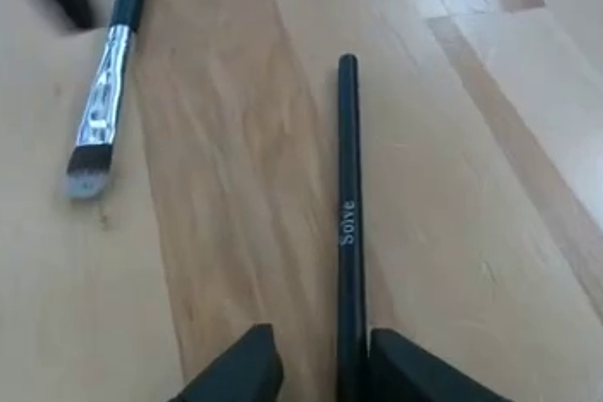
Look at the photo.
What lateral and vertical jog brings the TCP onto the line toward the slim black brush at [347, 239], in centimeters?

0.5 to the right, 2.1 up

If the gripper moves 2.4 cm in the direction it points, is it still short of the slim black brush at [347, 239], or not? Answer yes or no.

No

